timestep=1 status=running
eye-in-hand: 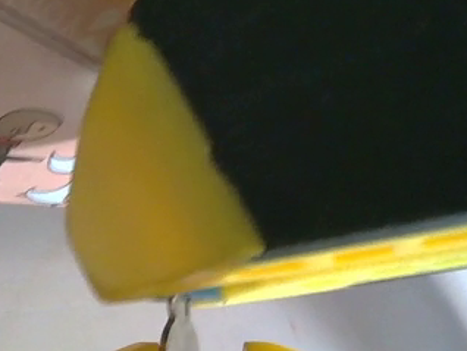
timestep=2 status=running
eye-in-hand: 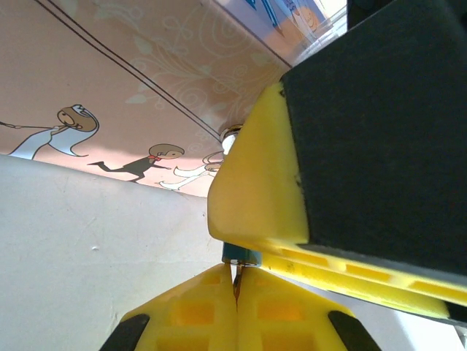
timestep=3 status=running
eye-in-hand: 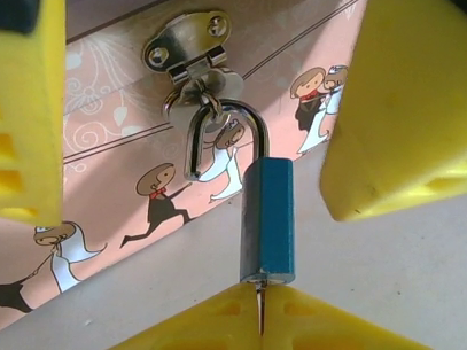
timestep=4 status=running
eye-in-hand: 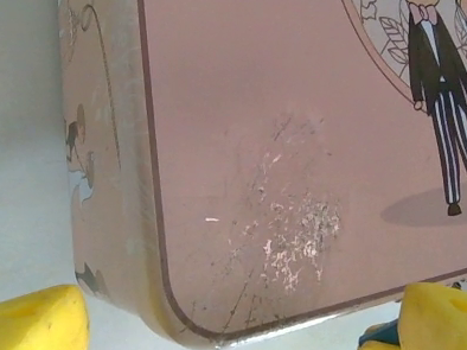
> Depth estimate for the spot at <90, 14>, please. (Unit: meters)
0.126 metres
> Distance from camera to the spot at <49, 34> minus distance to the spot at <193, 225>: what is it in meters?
0.073 metres
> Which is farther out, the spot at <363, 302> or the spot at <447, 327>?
the spot at <363, 302>
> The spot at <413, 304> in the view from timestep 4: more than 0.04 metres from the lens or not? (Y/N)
Y
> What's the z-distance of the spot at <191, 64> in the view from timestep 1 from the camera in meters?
0.066 metres
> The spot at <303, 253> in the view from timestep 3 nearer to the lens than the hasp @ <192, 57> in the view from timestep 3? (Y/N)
N
